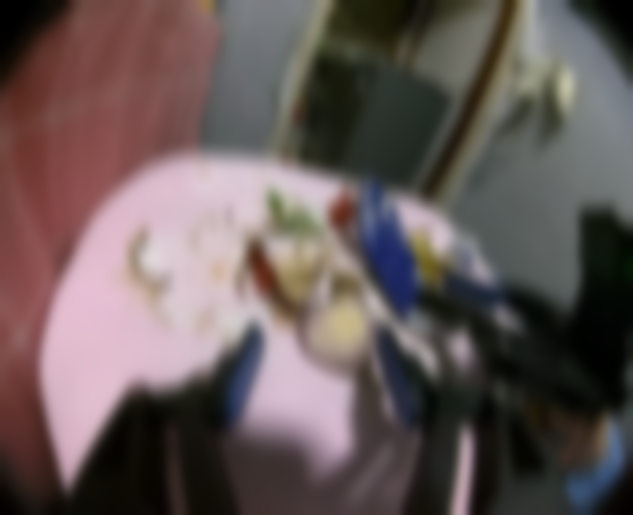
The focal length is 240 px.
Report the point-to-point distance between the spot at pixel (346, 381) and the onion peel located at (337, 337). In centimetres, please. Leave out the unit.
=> 2.4
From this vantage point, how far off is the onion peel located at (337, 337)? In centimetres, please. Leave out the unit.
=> 12.3
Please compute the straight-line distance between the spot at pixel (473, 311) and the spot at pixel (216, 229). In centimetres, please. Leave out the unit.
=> 17.9
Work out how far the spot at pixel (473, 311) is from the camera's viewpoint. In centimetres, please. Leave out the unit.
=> 11.6
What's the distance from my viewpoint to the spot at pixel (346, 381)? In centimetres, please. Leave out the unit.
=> 11.6
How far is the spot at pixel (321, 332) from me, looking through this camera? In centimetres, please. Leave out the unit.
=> 12.5
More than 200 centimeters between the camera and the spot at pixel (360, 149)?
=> No
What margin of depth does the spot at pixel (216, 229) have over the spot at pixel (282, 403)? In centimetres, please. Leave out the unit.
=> 6.7
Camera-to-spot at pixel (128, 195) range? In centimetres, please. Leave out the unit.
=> 17.0
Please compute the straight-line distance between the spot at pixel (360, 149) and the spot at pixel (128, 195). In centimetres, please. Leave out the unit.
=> 107.6
